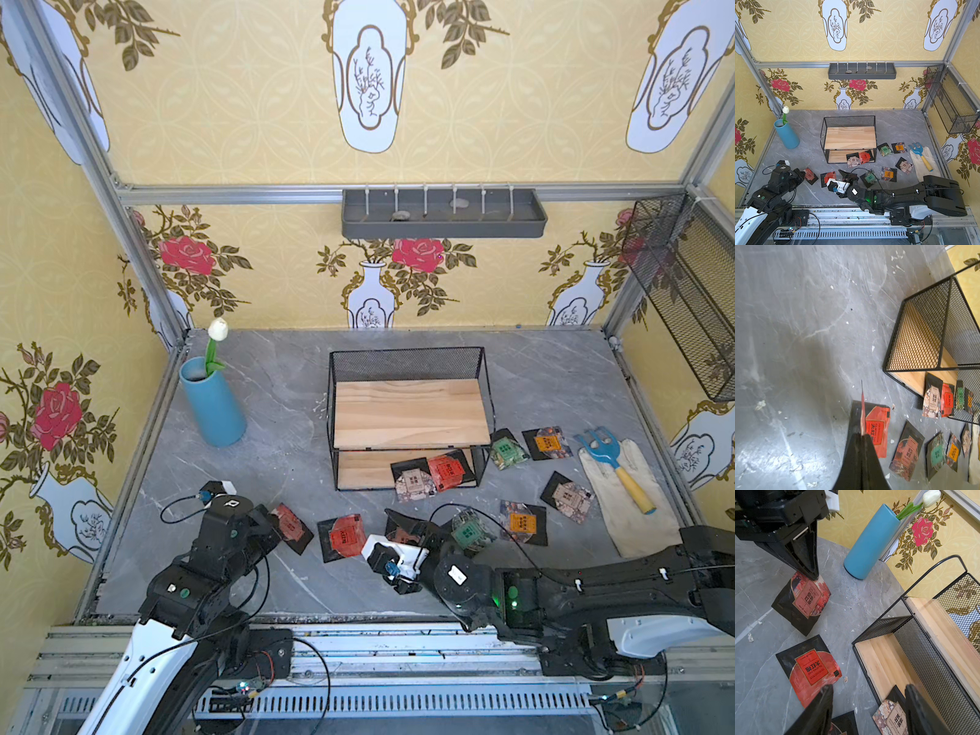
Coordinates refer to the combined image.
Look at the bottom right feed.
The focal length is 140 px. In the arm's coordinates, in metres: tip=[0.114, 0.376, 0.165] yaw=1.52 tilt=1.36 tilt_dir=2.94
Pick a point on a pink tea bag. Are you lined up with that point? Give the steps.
Pink tea bag: pixel (804, 603)
Where the gripper would land if lowered straight down: (800, 733)
Offset right in the image ≈ -0.066 m (as if seen from straight overhead; perspective puts the point's pixel right of the landing spot)
Offset up in the image ≈ 0.127 m
Image right, in the arm's axes = (cos(yaw), sin(yaw)) = (cos(1.52), sin(1.52)) = (0.051, 0.999)
Image up, in the arm's axes = (-sin(yaw), cos(yaw)) = (-0.999, 0.051)
Move = offset right × image right + offset up × image up = -0.066 × (0.051, 0.999) + 0.127 × (-0.999, 0.051) = (-0.130, -0.059) m
Goal = tip + move = (0.114, 0.376) + (-0.130, -0.059) = (-0.016, 0.317) m
Length of the move = √((-0.130)² + (-0.059)²) = 0.143 m
Lined up (within 0.02 m)? 0.143 ≥ 0.02, so no
